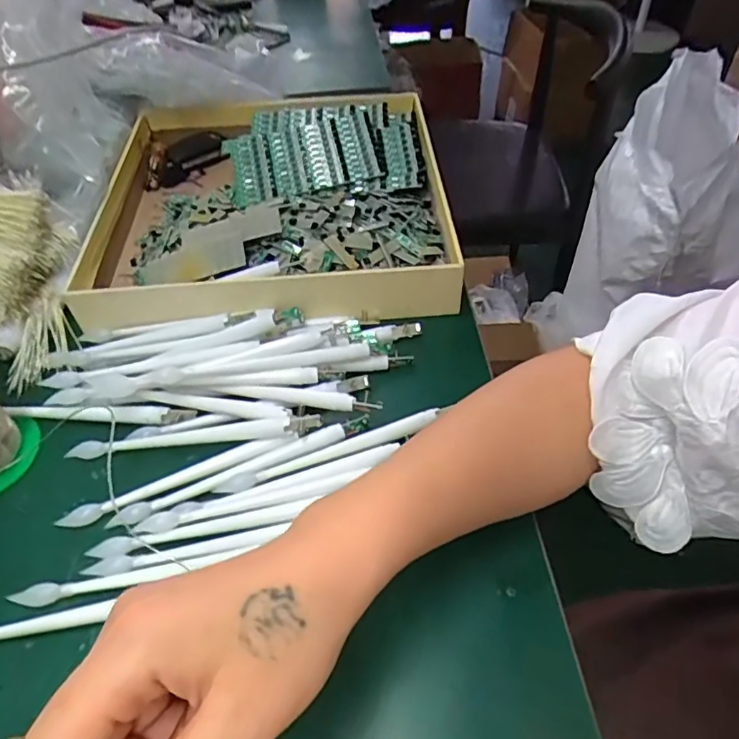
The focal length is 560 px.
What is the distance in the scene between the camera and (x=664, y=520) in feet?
0.95

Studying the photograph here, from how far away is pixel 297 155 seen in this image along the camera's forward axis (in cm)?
48.9

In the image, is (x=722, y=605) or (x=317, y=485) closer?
(x=317, y=485)

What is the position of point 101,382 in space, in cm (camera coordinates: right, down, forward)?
(-16.7, 0.8, 35.0)

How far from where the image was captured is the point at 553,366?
12.38 inches

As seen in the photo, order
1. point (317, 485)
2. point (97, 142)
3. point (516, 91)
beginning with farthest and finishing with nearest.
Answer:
point (516, 91), point (97, 142), point (317, 485)

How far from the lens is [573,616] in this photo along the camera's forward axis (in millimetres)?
470

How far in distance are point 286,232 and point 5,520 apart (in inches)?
10.27

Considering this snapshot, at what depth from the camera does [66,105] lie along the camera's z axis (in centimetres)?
46.0

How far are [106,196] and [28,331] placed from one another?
0.421 feet

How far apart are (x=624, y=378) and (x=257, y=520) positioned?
0.695 ft

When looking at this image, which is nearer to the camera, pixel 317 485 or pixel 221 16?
pixel 317 485

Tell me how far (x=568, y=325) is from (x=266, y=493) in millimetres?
721

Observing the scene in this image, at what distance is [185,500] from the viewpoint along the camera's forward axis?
323 millimetres

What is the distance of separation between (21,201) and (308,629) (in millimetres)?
369

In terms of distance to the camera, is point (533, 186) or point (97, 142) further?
point (533, 186)

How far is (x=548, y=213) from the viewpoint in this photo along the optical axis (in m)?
1.09

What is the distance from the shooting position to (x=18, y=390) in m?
0.38

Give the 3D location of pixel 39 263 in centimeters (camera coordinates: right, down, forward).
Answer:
(-24.0, -7.7, 40.7)

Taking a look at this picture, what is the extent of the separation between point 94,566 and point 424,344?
24.8 cm

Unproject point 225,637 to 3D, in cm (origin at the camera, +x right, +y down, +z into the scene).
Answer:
(-4.7, 8.7, 18.1)

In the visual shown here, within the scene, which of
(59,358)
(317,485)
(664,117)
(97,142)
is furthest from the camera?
(664,117)

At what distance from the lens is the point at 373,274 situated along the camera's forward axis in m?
0.39
